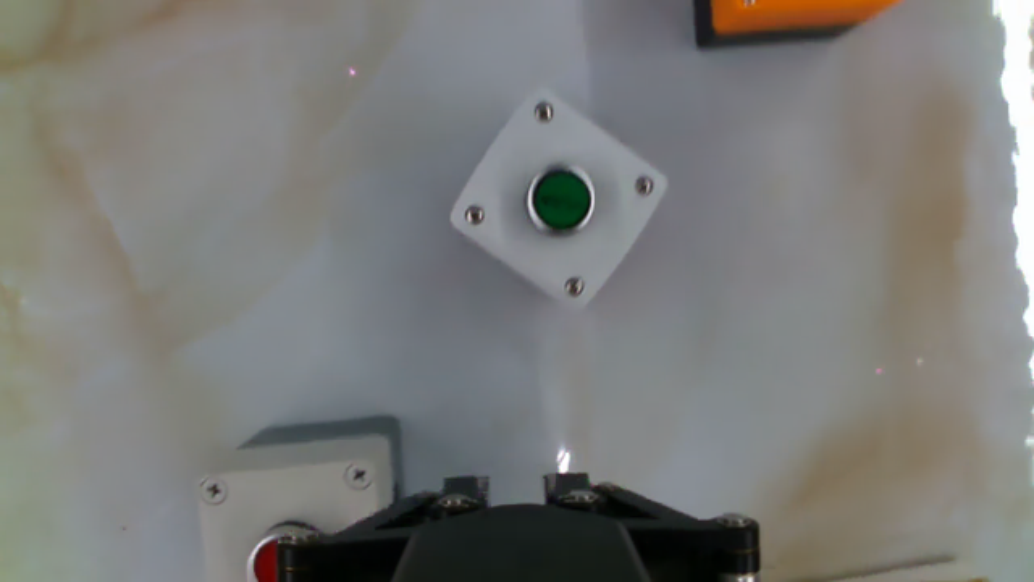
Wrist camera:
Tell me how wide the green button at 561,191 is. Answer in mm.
25 millimetres
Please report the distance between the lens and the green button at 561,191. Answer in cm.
30 centimetres
